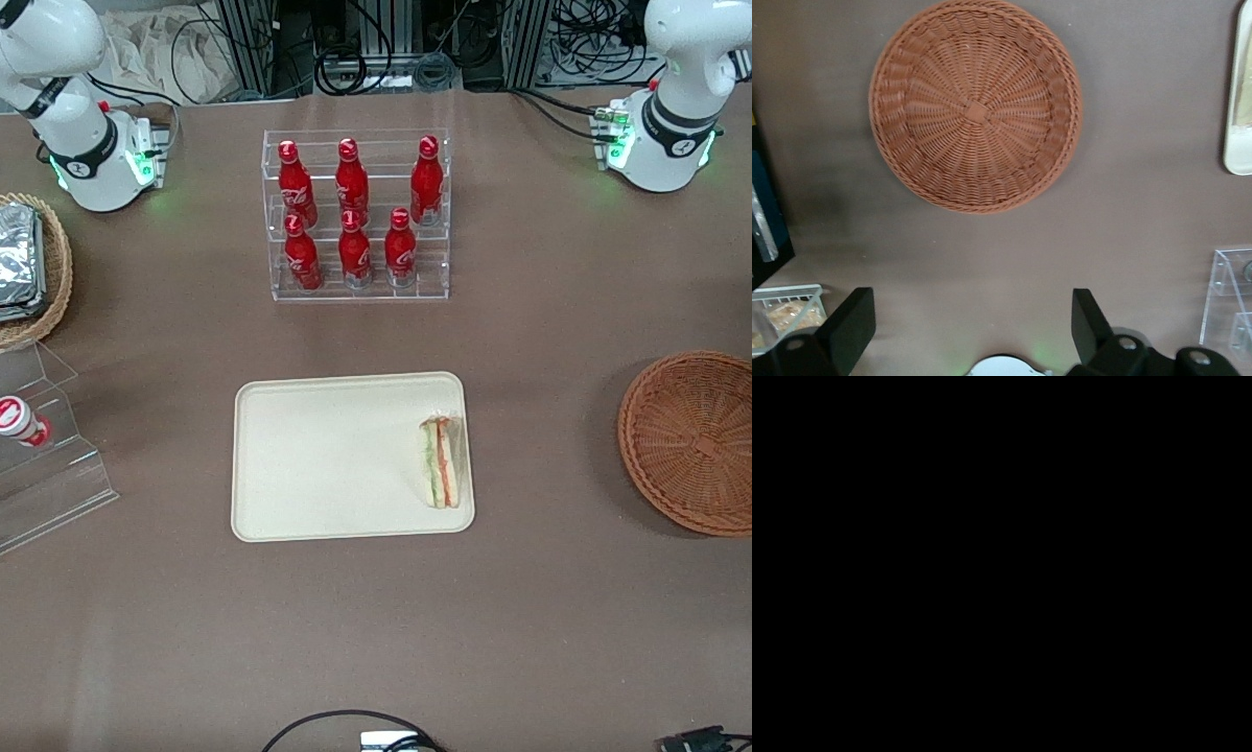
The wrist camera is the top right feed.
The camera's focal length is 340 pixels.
**Question:** what depth is the basket at pixel (975, 116) at
(Unit: centimetres)
**Answer:** Around 50.1cm.

**Question:** At what distance from the camera does the tray at pixel (1241, 159) appear in centimetres?
**Answer:** Around 52.8cm.

**Question:** is the surface at (1093, 301) nearer to camera compared to the surface at (1085, 159)
Yes or no?
**Answer:** Yes.

**Question:** I want to know how far the surface at (1012, 51) is from the camera. (Unit: centimetres)
**Answer:** Around 46.7cm.

**Question:** Is the surface at (884, 370) more remote from the camera than the surface at (1115, 183)? Yes or no?
**Answer:** Yes.

